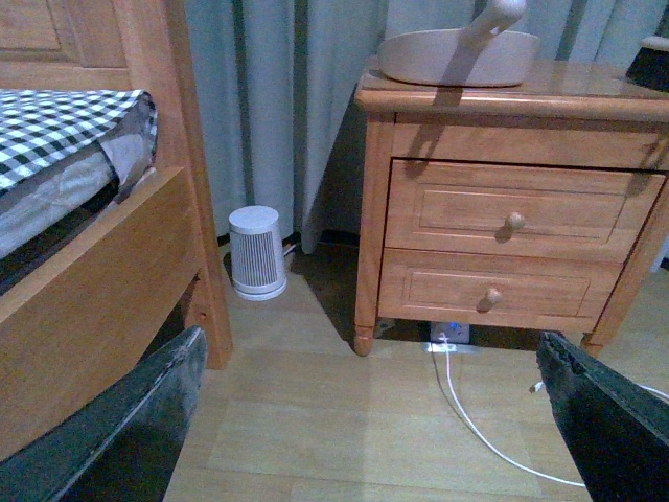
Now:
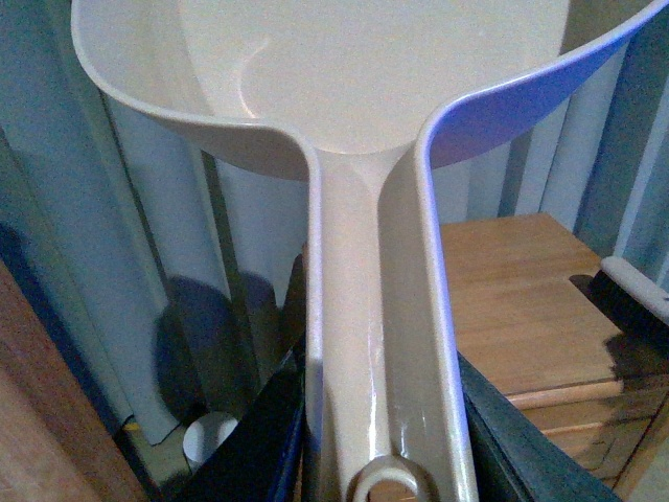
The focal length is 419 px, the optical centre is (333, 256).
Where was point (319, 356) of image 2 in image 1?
moved
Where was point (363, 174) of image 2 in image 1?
out of view
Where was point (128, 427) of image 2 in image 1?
hidden
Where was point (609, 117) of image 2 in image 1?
out of view
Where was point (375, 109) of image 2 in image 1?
out of view
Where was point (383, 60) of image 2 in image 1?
out of view
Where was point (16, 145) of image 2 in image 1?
out of view
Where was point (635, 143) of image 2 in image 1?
out of view
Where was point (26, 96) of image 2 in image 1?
out of view
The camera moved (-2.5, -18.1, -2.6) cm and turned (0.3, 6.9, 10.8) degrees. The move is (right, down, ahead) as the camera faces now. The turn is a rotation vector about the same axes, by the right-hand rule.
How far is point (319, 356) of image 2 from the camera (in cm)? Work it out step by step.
Same point in image 1: it moved, so can't triangulate
Estimated depth ≈ 7.8 cm
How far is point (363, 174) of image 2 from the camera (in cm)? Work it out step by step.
Same point in image 1: out of view, so can't triangulate
Estimated depth ≈ 11.8 cm
